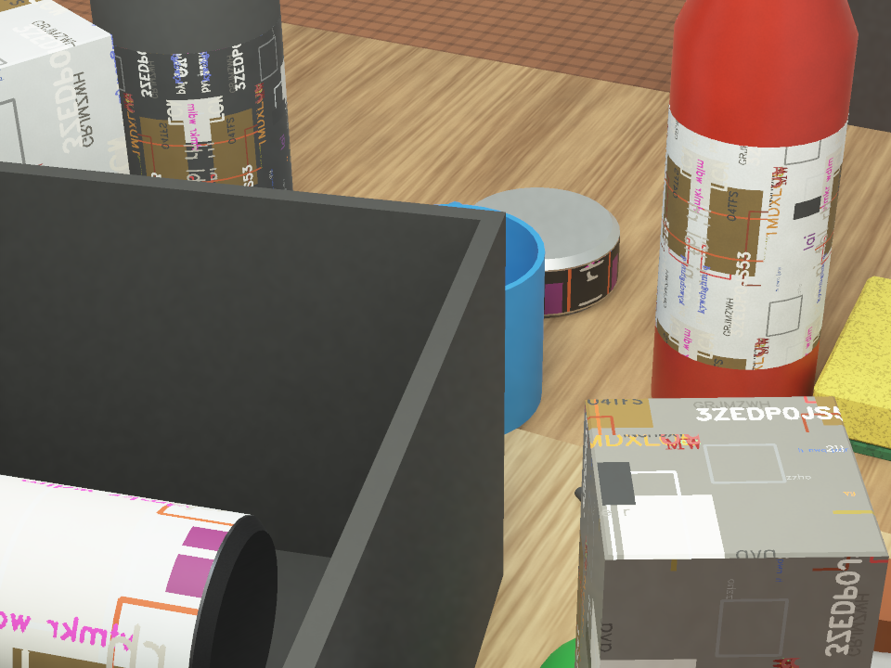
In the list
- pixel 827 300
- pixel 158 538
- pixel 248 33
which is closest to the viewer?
pixel 158 538

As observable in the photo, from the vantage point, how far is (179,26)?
76.1 cm

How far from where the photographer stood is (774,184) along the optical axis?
0.71 meters

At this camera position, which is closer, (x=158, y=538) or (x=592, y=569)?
(x=592, y=569)

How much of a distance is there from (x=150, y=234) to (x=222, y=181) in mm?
170

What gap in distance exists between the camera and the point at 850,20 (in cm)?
69.7

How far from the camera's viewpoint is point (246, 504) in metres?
0.70

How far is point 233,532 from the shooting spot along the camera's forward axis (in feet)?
1.68

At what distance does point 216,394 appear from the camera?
67.4 cm

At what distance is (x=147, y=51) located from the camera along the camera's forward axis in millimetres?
770

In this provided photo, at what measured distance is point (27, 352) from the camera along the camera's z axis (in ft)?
2.25

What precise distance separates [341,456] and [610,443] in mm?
254

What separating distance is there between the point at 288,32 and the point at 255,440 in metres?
0.57

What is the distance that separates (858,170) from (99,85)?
49.2cm

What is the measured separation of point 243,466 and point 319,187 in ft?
1.10

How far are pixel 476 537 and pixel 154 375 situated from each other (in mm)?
149

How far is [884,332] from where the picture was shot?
80.2 centimetres

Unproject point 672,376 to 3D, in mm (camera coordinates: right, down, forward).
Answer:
(104, 19, 782)

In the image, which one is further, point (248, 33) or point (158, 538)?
point (248, 33)

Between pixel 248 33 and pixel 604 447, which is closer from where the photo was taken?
pixel 604 447

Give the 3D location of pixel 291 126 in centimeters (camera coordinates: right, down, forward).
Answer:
(-9.6, -13.0, 106.5)

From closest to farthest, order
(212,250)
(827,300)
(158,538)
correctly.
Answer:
(158,538) → (212,250) → (827,300)

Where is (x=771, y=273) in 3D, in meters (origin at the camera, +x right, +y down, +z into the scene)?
(0.140, -0.026, 0.733)
